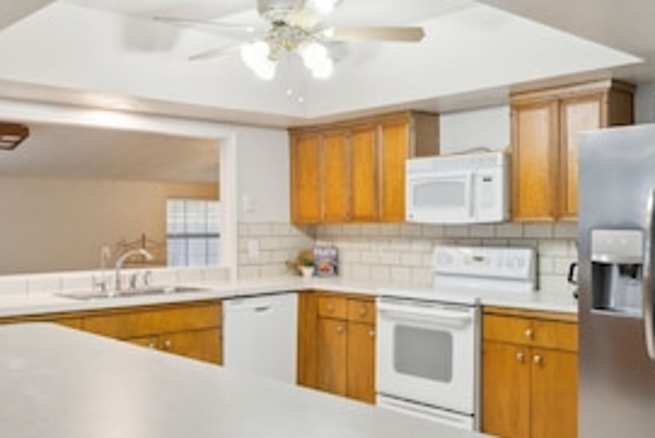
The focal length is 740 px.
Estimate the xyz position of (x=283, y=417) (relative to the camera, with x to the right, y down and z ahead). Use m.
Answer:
(-0.09, 0.42, 1.55)

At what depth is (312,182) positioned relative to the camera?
541 cm

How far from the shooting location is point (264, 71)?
330cm

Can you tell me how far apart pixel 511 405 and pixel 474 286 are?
34.3 inches

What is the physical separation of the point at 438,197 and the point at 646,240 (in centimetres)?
158

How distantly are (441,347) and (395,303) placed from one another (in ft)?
1.30

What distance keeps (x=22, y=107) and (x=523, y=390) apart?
316cm

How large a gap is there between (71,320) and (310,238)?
223 centimetres

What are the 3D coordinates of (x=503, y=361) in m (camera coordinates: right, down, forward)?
(0.93, 0.75, 3.84)

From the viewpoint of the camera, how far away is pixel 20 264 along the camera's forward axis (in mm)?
7421

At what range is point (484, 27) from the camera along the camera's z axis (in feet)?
13.1

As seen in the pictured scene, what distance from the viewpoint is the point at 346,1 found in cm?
359

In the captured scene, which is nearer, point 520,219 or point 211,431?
point 211,431

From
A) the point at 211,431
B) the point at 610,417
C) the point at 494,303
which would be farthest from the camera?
the point at 494,303

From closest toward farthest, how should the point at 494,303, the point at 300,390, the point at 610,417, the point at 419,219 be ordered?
1. the point at 300,390
2. the point at 610,417
3. the point at 494,303
4. the point at 419,219

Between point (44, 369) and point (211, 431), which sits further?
point (44, 369)

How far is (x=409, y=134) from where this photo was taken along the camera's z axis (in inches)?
185

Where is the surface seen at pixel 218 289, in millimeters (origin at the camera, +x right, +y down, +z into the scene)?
(-697, 457, 4794)

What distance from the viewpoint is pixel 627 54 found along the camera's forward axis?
3348mm

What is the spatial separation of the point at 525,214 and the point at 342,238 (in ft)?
5.95

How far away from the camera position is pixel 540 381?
368 cm

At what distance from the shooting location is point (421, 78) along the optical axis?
14.1ft

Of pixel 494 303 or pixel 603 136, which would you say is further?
pixel 494 303
